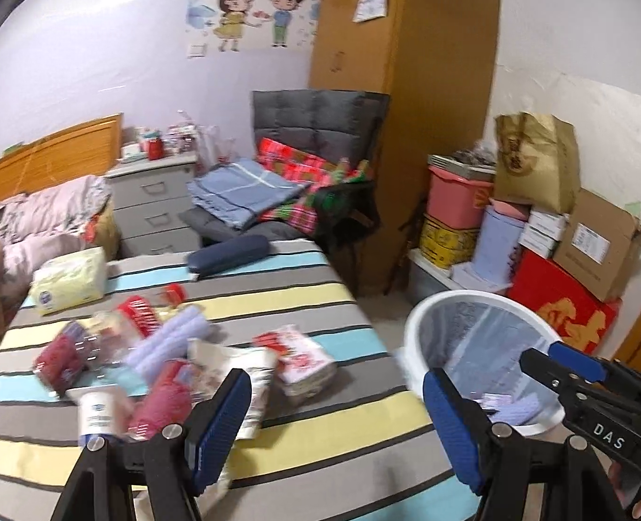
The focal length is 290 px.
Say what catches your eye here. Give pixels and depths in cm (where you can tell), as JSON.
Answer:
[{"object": "grey chair", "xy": [314, 121], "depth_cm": 81.3}, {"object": "dark blue case", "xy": [230, 255], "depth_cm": 44.1}, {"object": "red-and-white tissue pack", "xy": [303, 366], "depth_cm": 24.4}, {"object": "yellow tissue pack", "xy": [67, 281]}, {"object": "bed", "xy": [324, 474], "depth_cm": 18.3}]

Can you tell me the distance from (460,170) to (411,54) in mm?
458

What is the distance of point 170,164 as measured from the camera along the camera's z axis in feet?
3.271

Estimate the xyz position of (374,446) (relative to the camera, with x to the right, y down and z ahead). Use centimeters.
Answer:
(4.4, 15.8, 20.7)

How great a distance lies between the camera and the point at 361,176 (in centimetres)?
77.9

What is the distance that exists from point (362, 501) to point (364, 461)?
3.7cm

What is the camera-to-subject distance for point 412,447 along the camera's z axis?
0.205 metres

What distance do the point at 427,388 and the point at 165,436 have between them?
0.311 ft

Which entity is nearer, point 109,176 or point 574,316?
point 574,316

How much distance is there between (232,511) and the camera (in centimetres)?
14.6

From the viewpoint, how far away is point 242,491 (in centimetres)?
16.3

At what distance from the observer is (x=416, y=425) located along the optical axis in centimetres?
22.6

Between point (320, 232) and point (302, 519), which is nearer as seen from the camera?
point (302, 519)

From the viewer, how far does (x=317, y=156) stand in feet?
2.914

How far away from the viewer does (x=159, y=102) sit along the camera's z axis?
3.886 ft

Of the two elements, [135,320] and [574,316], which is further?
[574,316]

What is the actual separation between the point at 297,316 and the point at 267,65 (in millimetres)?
1537

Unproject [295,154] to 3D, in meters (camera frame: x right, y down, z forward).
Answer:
(-0.086, -0.348, 0.903)
